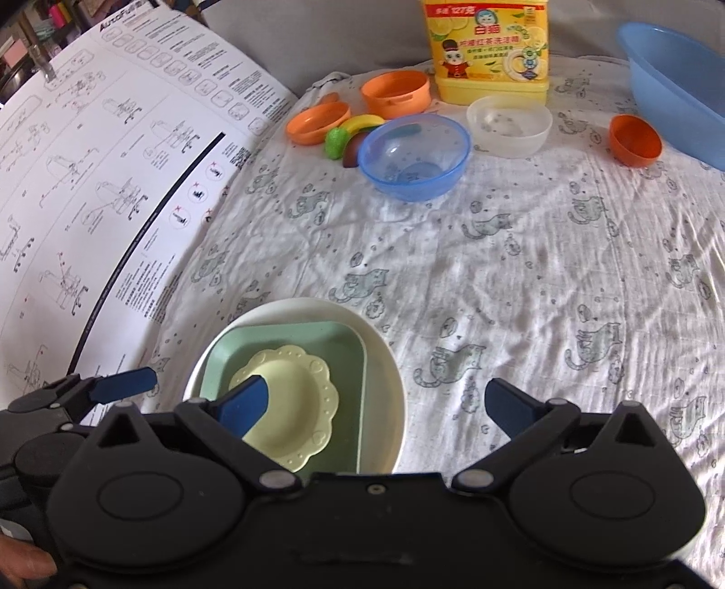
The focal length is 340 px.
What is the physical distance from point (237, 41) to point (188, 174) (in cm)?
35.8

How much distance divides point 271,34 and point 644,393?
769mm

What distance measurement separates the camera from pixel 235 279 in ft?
1.081

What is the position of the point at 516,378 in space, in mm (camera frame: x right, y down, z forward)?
(95, 54, 209)

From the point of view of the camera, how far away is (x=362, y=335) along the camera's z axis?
236 millimetres

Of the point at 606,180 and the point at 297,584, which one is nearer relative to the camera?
the point at 297,584

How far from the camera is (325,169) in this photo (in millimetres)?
375

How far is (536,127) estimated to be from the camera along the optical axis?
32.0 centimetres

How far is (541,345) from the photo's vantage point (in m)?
0.214

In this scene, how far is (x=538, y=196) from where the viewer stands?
27.8cm

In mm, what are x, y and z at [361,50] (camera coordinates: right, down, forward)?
(-25, -443, 479)

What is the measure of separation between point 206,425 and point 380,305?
19.9 cm

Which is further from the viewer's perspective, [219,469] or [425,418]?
[425,418]

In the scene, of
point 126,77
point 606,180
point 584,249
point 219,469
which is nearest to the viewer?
point 219,469

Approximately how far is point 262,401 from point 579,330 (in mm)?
212

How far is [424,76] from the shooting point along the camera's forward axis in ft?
1.241

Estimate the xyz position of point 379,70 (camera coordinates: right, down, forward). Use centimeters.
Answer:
(0.7, -38.3, 47.2)

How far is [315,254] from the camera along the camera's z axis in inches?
12.19

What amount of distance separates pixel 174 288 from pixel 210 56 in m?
0.468

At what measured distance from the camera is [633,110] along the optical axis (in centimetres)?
30.3

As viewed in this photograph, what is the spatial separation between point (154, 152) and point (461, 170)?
0.439 meters

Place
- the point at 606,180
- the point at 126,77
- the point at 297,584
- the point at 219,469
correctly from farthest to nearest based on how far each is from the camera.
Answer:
the point at 126,77
the point at 606,180
the point at 219,469
the point at 297,584

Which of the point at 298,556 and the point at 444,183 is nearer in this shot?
the point at 298,556
